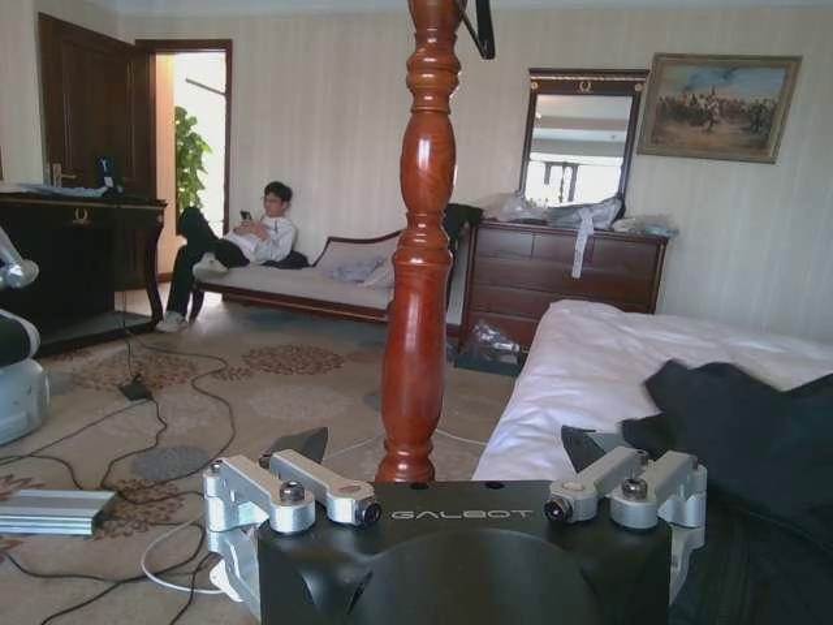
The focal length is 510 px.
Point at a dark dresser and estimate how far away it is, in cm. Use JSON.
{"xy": [518, 263], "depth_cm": 322.2}
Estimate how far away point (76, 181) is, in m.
3.868
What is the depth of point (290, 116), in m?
3.986
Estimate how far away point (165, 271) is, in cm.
448.7
